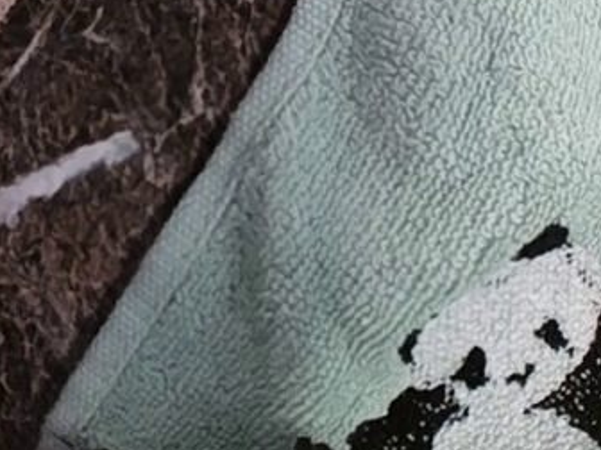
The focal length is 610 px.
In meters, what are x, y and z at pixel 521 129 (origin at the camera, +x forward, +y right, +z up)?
(0.096, 0.037, 0.015)

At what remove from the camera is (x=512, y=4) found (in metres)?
0.094

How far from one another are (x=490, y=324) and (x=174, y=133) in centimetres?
6.2

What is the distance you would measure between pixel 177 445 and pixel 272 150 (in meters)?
0.056

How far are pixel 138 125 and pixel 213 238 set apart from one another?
0.022m

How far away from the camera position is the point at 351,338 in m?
0.101

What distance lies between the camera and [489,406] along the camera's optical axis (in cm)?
10.3

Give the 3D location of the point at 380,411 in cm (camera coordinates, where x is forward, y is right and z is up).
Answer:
(10.3, 1.4, -3.2)

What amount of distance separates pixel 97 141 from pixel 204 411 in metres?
0.051

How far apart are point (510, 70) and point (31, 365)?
3.90 inches

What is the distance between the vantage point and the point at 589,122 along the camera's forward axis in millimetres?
96

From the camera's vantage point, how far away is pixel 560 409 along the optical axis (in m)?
0.103

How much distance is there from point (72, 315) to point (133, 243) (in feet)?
0.059

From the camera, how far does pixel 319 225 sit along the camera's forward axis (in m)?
0.099

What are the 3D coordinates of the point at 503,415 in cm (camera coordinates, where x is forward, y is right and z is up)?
(10.3, 3.7, -3.4)

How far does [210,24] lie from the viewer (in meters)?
0.095

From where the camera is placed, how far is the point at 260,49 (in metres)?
0.096

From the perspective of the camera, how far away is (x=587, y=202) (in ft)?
0.324
